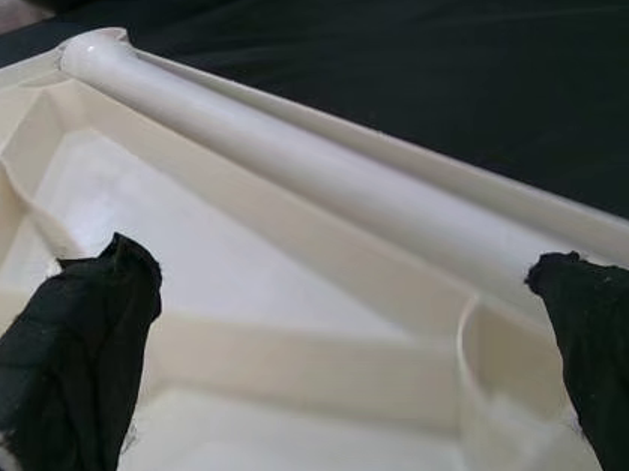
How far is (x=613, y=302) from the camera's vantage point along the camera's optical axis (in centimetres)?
8.2

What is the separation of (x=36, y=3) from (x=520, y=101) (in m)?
0.609

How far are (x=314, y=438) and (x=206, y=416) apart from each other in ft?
0.108

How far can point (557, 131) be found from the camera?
0.287m

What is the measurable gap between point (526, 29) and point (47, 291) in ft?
1.305

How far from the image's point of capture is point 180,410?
179 mm

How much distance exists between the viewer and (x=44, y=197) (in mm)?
294

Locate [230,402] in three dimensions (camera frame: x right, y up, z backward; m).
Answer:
(-0.024, -0.048, -0.179)

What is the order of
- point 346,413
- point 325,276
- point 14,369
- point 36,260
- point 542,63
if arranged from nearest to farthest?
1. point 14,369
2. point 346,413
3. point 325,276
4. point 36,260
5. point 542,63

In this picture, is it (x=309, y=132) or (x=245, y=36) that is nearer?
(x=309, y=132)

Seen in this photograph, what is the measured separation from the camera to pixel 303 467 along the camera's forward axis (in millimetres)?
159

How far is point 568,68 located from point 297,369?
0.854ft

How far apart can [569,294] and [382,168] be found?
0.150 m

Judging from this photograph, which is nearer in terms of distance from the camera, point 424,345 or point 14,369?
point 14,369

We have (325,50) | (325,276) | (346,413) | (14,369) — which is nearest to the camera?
(14,369)

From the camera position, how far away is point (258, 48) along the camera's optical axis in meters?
0.457

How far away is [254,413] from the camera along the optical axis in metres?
0.175

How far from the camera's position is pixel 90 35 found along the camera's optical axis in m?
0.418

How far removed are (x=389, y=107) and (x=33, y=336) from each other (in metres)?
0.290

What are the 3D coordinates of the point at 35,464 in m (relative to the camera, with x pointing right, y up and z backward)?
(-0.028, -0.023, -0.063)

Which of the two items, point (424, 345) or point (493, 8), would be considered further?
point (493, 8)

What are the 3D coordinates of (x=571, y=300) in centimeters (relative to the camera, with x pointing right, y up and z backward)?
(3.9, -1.0, -9.4)

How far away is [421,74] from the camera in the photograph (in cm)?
37.1
